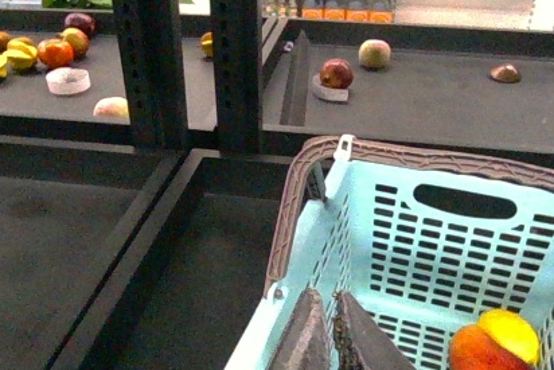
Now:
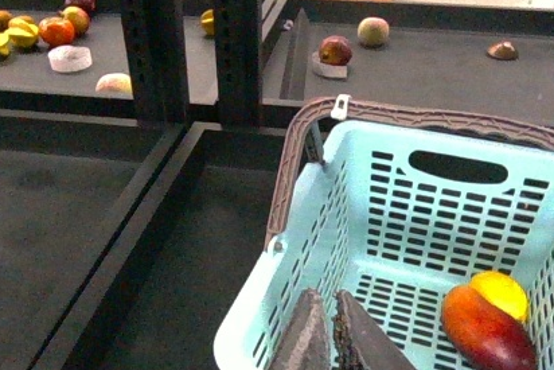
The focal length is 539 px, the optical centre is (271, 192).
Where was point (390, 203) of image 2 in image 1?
[394, 238]
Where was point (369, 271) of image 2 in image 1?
[372, 307]
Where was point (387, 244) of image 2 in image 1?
[392, 279]
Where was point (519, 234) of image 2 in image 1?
[529, 271]
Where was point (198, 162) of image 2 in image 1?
[196, 190]
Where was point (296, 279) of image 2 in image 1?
hidden
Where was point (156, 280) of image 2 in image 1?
[152, 316]
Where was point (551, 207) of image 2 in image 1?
out of view
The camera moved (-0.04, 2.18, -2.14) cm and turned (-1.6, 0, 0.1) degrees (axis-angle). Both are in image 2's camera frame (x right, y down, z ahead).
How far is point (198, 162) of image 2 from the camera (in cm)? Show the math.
Same point in image 1: (196, 190)
Lens distortion: small
Without the rotation = (196, 190) rotated by (1.6, 0, -0.1) degrees = (196, 175)
Shift in y = 175 − 162 = 13 px
Pixels from centre = 175 − 192 = -17 px
Depth = (focal length × move down − pixels from centre × move ahead) ÷ shift = (539 × 2.18 − (-17) × (-2.14)) ÷ 13 = (1175.02 − 36.38) ÷ 13 = 1138.64 ÷ 13 = 87.6 cm
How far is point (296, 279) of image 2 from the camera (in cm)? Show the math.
Same point in image 1: hidden, so can't triangulate
Depth ≈ 48.5 cm
